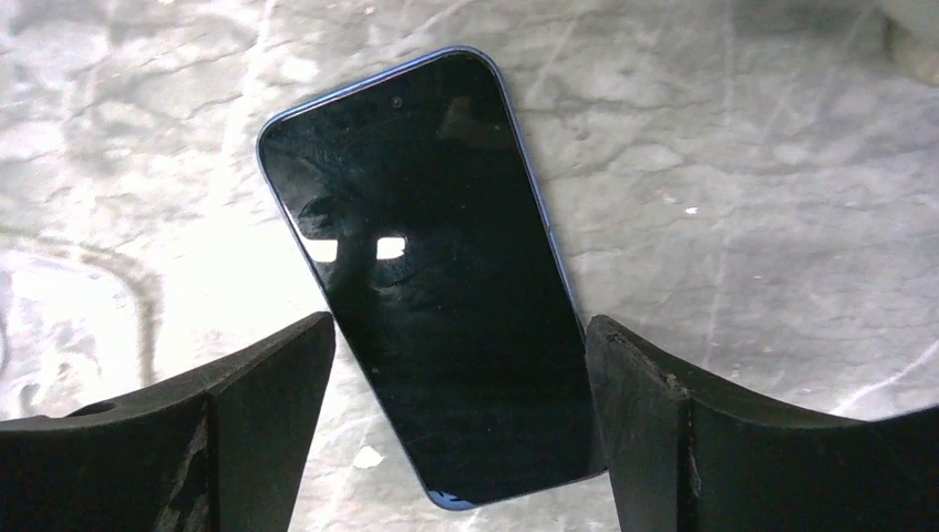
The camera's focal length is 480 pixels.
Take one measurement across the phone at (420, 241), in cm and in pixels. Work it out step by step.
Real size ≈ 15.2 cm
Edge pixels: (367, 78), (504, 499)
Size in pixels = √((504 - 367)² + (499 - 78)²) = 443 px
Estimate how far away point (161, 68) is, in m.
0.136
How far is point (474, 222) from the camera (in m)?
0.144
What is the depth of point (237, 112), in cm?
13.9
